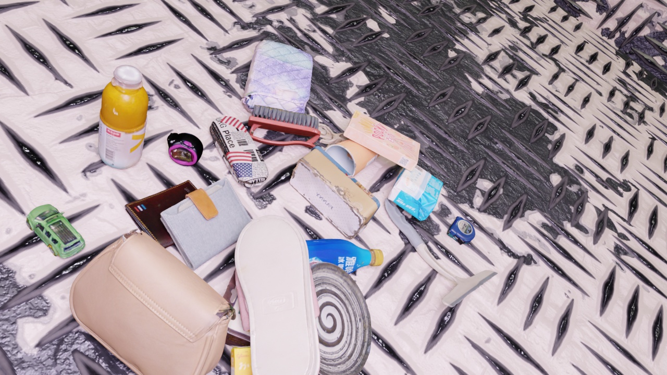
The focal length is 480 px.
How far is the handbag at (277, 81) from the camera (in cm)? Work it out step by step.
Edge pixels: (277, 42), (277, 108)
Physical size ≈ 14.3 cm
Size in the image = 108 − 42 = 66 px
Distance from the camera = focal length × physical size / size in the image = 480 × 14.3 / 66 = 104.0 cm
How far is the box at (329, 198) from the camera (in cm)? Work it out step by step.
Edge pixels: (298, 161), (366, 224)
Physical size ≈ 17.2 cm
Size in the image = √((366 − 298)² + (224 − 161)²) = 93 px
Distance from the camera = focal length × physical size / size in the image = 480 × 17.2 / 93 = 88.8 cm
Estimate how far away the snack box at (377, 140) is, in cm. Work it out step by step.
Edge pixels: (348, 123), (418, 160)
Physical size ≈ 16.1 cm
Size in the image = √((418 − 348)² + (160 − 123)²) = 79 px
Distance from the camera = focal length × physical size / size in the image = 480 × 16.1 / 79 = 97.8 cm
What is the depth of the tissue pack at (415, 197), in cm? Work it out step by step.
Edge pixels: (396, 178), (436, 205)
Physical size ≈ 9.7 cm
Size in the image = √((436 − 396)² + (205 − 178)²) = 48 px
Distance from the camera = focal length × physical size / size in the image = 480 × 9.7 / 48 = 97.0 cm
